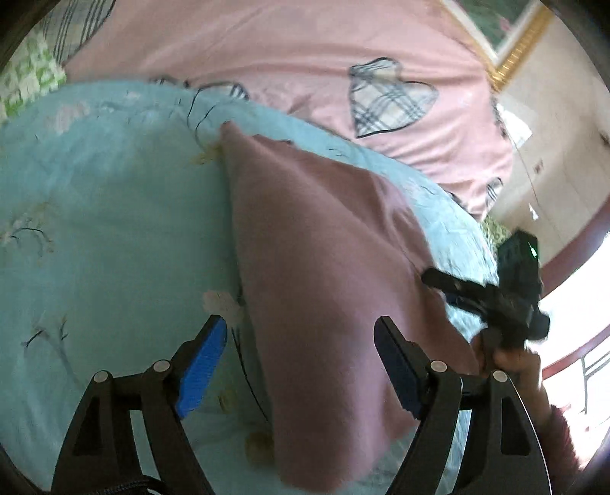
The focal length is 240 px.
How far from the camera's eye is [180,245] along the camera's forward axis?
176 mm

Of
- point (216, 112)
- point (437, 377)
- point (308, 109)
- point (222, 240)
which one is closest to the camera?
point (437, 377)

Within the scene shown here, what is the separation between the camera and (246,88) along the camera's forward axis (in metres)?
0.298

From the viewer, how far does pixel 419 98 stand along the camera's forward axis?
357 millimetres

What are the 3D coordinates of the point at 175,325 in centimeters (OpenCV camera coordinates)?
(-8.9, 5.0, 14.5)

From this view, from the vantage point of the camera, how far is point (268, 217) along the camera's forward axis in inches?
6.61

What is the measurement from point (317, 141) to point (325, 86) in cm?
10.5

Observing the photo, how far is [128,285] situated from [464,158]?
749 millimetres

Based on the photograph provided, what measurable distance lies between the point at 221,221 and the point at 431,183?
20.47 inches

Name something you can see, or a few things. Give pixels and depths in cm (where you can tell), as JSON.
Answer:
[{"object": "mauve fleece garment", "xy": [328, 274]}, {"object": "light blue floral quilt", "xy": [107, 229], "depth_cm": 14.7}]

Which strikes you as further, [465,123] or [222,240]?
[465,123]

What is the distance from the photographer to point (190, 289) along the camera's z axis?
16.3 centimetres

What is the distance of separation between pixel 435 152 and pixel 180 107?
552 millimetres

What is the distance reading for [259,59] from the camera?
256mm

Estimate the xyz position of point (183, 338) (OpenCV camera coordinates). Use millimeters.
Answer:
(-83, 59, 144)

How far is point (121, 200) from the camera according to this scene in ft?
0.535

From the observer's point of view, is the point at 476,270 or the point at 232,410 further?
the point at 476,270

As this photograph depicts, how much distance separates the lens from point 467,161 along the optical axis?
51.0cm
